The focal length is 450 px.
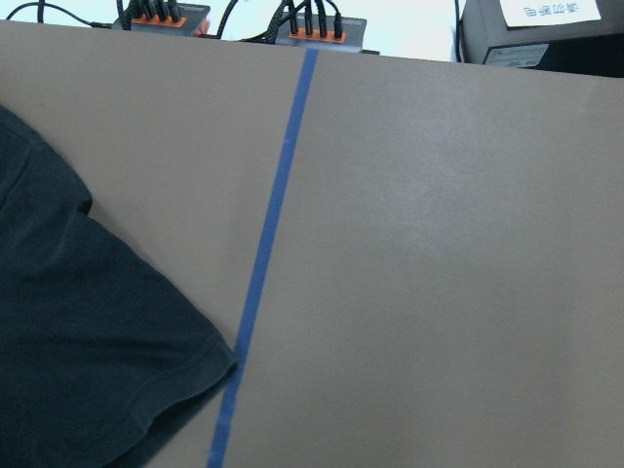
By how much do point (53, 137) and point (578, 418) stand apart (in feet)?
1.35

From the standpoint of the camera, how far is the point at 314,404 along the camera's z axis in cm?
27.6

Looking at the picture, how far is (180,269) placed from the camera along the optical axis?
311mm

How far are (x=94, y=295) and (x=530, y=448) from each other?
29.1 cm

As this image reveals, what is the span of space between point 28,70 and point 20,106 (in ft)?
0.12

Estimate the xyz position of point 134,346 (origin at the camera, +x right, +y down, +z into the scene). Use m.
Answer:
(-0.118, 0.075, 0.297)

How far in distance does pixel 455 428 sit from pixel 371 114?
216 millimetres

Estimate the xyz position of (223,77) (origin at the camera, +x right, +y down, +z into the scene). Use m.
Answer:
(-0.070, -0.122, 0.355)

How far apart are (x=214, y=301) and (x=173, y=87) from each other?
0.18 m

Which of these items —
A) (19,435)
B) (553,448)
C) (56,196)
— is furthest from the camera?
(56,196)

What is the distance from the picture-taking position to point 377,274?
296 millimetres

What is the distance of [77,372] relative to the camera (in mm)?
296

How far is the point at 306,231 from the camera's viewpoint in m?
0.31

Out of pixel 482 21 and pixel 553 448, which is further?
pixel 482 21

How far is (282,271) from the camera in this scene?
0.30 metres

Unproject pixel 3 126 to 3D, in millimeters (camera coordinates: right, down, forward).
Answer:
(-246, -85, 357)

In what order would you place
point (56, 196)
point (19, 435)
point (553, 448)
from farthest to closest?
1. point (56, 196)
2. point (19, 435)
3. point (553, 448)

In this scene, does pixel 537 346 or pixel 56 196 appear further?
pixel 56 196

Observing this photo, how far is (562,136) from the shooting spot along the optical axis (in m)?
0.31

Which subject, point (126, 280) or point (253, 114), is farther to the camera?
point (253, 114)

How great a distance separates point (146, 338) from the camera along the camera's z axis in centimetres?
29.8

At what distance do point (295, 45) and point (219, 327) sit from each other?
0.872 ft

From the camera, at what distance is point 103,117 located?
355 mm
